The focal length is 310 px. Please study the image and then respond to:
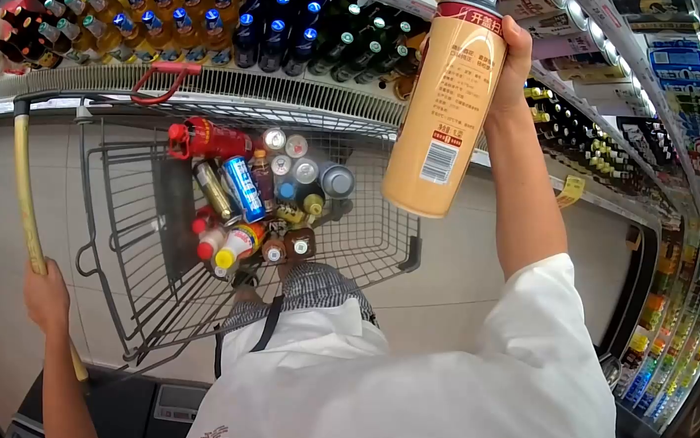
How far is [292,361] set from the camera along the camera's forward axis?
35.3cm

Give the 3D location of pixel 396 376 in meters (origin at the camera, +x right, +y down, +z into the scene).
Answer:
(0.042, 0.140, 0.243)

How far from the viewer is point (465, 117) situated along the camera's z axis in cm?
25.2

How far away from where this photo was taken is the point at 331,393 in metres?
0.25

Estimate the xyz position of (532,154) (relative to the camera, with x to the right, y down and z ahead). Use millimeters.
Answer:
(210, -75, 298)

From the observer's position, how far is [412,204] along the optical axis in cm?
31.0

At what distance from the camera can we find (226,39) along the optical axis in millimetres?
558

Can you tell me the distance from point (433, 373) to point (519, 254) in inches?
6.94

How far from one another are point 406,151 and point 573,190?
141.7 cm

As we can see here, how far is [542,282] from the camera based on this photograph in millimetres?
277

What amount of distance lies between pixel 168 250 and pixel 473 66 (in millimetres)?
632

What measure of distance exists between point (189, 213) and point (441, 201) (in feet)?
1.94

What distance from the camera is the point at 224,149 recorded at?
658mm

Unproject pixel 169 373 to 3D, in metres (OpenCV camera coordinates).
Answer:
(-1.046, 0.889, 1.367)

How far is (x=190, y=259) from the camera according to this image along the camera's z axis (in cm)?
65.4

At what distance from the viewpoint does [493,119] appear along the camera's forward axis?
314mm

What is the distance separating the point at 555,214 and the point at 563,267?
0.210 feet

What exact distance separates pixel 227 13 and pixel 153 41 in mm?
179
